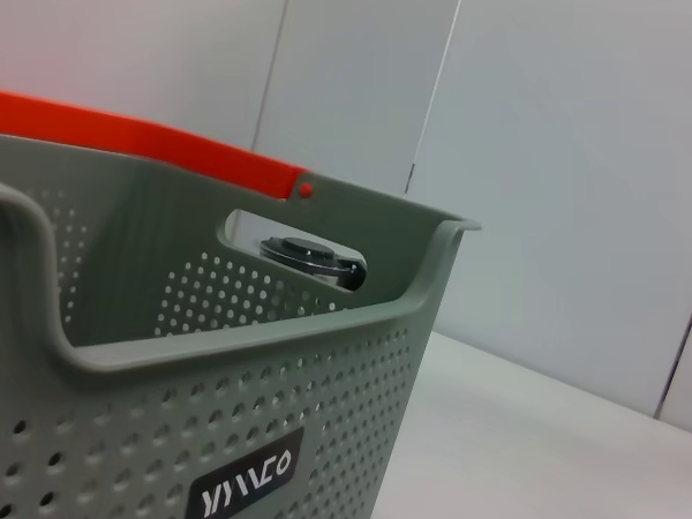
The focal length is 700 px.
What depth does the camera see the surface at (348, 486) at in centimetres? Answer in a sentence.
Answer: It's roughly 31.6 centimeters from the lens.
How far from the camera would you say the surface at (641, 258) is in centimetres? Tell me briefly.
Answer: Depth: 80.6 centimeters.
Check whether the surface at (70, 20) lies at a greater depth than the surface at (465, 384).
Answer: no
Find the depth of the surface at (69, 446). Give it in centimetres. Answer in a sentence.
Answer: I'd estimate 16.3 centimeters.
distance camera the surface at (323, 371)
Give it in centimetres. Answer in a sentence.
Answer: I'd estimate 25.3 centimeters.
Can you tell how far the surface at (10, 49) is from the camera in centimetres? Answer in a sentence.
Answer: Its depth is about 43.1 centimeters.
